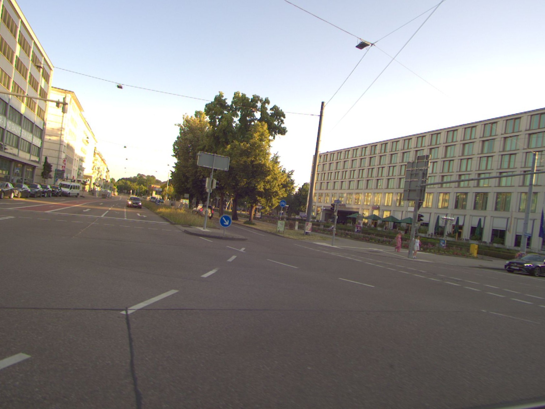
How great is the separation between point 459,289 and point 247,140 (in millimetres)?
33702

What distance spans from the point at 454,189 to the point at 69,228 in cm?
6839

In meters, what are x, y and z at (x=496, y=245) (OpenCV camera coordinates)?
(35.55, 6.33, 54.08)

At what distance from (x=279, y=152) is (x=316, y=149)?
25.8 ft

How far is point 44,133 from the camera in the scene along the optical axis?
207 feet

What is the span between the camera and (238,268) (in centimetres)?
865

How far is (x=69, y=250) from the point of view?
8164mm

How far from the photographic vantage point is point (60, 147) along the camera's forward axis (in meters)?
76.8

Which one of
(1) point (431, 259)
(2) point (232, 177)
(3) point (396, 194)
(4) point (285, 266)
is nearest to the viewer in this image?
(4) point (285, 266)

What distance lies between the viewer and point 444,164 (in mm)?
69252

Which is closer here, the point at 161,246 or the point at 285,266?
the point at 285,266

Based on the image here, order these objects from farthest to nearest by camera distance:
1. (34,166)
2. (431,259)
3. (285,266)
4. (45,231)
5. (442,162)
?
(442,162) → (34,166) → (431,259) → (45,231) → (285,266)

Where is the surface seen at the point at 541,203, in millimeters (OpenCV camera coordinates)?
(40998, -142, 52314)

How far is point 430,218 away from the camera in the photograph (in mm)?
70333

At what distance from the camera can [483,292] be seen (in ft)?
34.0

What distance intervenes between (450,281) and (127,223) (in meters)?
16.6

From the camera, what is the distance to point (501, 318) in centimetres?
691

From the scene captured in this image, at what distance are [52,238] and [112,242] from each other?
1.63 metres

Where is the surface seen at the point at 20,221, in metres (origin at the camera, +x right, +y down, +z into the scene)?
(-10.34, 0.65, 13.56)

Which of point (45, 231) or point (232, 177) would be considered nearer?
point (45, 231)

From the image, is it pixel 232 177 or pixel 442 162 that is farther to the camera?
pixel 442 162

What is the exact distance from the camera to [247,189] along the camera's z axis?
124 ft

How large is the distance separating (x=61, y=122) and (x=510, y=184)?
91701 mm
